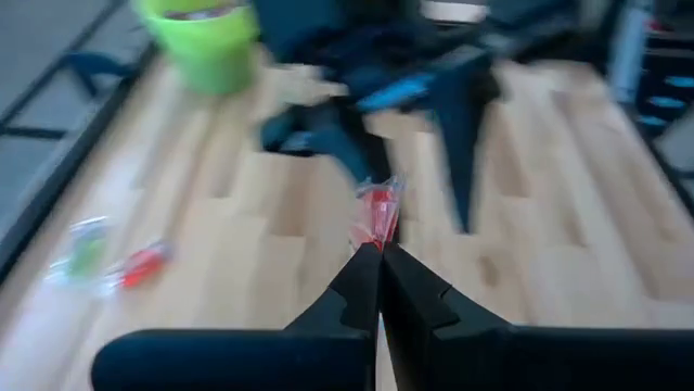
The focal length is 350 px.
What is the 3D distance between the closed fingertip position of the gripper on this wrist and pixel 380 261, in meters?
0.019

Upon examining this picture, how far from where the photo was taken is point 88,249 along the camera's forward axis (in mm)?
356

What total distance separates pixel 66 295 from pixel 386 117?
414 millimetres

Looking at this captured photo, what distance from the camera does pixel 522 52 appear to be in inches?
6.85

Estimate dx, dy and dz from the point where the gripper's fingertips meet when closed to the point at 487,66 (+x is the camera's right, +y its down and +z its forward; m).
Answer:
(0.051, -0.077, 0.045)

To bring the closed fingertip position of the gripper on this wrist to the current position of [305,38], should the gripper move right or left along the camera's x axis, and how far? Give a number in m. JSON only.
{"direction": "left", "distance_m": 0.030}

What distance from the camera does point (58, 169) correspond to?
402 mm

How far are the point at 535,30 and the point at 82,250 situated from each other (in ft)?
1.401

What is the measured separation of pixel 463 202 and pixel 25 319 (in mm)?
391

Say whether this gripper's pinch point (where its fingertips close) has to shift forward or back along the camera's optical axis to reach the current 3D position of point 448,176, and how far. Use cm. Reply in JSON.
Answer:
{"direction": "forward", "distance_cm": 5.7}

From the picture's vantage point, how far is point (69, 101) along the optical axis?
1.808 metres

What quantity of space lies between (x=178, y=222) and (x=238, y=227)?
0.066 meters

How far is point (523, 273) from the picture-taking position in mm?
360

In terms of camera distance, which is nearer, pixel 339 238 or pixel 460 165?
pixel 460 165

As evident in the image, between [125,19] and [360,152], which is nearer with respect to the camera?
[360,152]

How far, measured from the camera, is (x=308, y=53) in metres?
0.173

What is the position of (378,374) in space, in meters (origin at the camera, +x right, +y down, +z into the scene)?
(0.025, 0.150, 0.299)

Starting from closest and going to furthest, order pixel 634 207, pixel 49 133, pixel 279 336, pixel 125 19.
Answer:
pixel 279 336
pixel 634 207
pixel 49 133
pixel 125 19

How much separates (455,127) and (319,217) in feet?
0.818

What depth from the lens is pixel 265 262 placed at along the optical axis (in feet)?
1.171

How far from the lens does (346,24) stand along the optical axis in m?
0.161

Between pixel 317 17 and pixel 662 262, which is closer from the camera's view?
pixel 317 17

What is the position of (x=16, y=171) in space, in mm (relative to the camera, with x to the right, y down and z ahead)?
(-1452, -120, 1519)

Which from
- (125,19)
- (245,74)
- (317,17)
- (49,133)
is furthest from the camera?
(125,19)

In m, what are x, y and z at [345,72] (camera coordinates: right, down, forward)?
(-0.002, -0.067, 0.185)

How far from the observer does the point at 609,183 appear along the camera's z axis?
0.437m

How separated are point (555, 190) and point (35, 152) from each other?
2053mm
